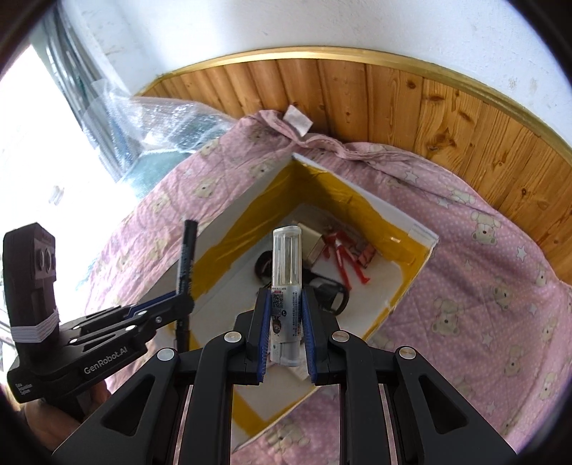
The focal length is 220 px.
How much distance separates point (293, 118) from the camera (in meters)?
0.40

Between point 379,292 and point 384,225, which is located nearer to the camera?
point 384,225

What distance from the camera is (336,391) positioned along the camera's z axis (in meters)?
0.24

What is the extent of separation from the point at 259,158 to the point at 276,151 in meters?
0.04

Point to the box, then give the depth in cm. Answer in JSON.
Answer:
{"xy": [400, 222], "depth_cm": 22.4}

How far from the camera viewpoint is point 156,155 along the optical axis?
0.69 meters

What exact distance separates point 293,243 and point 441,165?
13.29 inches

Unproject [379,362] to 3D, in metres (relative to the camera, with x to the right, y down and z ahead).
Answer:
(0.035, 0.046, 0.065)

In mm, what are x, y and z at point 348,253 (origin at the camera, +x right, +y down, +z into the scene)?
(98, 24, 320)

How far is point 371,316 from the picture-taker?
0.907 ft

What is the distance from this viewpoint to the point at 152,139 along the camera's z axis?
0.65 metres

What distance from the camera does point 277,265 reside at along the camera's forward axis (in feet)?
0.41

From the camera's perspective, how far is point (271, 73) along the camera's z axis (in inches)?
14.41

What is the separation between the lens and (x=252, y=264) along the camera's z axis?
362 mm

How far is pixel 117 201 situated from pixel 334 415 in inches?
34.96

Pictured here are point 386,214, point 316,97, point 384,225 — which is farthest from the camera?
point 316,97

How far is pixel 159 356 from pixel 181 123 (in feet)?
2.32
